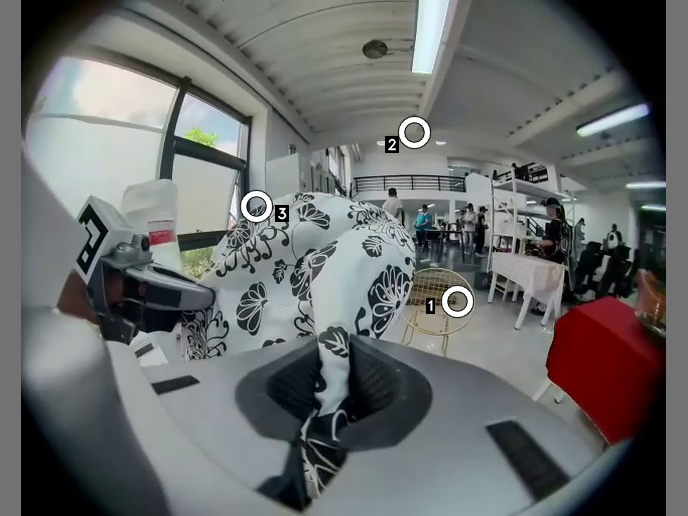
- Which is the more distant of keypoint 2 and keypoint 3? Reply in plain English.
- That would be keypoint 2.
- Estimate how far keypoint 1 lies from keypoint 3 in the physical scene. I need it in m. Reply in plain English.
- ~2.96 metres
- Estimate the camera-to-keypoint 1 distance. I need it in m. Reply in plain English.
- The camera is 1.88 metres from keypoint 1.
